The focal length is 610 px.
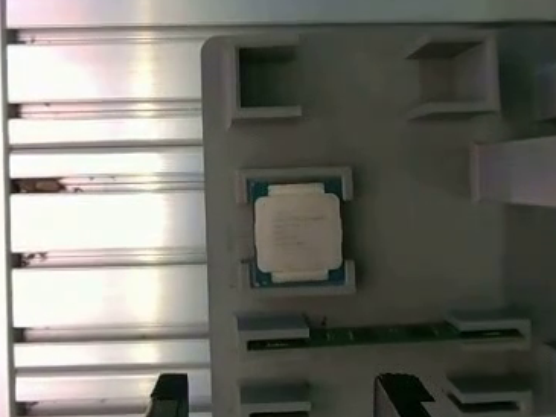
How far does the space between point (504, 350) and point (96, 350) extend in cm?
21.7

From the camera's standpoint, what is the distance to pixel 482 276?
32.9 cm

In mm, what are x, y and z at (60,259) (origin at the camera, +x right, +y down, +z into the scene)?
(-116, 27, 318)

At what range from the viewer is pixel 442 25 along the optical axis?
32.4 cm

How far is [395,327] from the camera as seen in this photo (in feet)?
1.060

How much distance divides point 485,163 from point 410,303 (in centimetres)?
8.2

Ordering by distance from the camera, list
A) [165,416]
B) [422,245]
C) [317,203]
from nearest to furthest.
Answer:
1. [165,416]
2. [317,203]
3. [422,245]

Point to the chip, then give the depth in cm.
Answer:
[297, 233], 30.4 cm

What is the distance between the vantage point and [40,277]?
0.316m

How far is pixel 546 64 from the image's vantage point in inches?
12.63

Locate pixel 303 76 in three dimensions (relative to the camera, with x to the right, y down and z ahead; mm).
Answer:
(13, -69, 313)

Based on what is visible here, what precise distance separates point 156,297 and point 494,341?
172mm

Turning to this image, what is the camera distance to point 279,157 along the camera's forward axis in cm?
31.4

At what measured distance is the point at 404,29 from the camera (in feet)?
1.057

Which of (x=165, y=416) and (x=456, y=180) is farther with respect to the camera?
(x=456, y=180)

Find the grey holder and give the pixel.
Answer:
(416,250)

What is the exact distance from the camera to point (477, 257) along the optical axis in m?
0.328

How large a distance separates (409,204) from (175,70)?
0.465 feet

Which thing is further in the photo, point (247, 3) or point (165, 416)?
point (247, 3)
